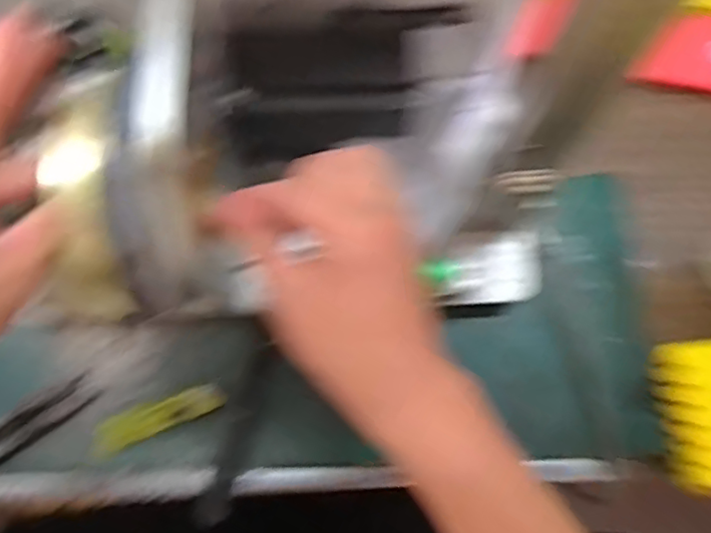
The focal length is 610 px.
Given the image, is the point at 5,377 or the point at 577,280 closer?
the point at 577,280

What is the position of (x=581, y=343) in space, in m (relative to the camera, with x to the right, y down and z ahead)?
(0.159, 0.054, 0.434)

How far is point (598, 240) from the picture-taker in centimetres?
43.8

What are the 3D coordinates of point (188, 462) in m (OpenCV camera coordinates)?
(-0.113, 0.132, 0.410)

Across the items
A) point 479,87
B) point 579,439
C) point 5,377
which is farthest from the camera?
point 5,377

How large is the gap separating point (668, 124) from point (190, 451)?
43.5 centimetres

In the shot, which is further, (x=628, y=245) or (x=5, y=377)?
(x=5, y=377)

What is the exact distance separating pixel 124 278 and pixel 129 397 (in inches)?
7.48

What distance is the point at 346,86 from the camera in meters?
0.35

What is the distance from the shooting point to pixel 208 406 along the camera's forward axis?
1.347 ft

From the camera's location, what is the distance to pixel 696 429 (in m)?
0.35

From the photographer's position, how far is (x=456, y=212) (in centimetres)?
36.2

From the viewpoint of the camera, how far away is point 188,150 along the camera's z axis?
0.24 m

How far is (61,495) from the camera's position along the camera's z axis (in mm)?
401

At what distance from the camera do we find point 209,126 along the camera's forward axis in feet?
1.10

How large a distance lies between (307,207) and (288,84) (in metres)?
0.10

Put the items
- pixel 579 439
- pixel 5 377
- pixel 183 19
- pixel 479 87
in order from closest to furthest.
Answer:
pixel 183 19 → pixel 479 87 → pixel 579 439 → pixel 5 377

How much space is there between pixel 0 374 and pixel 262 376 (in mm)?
316

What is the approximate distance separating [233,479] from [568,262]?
278mm

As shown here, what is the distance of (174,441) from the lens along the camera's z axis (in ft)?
1.34

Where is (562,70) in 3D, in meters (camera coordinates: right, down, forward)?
(0.084, -0.080, 0.250)

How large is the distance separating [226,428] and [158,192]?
0.22m

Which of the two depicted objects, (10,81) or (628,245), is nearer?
(10,81)
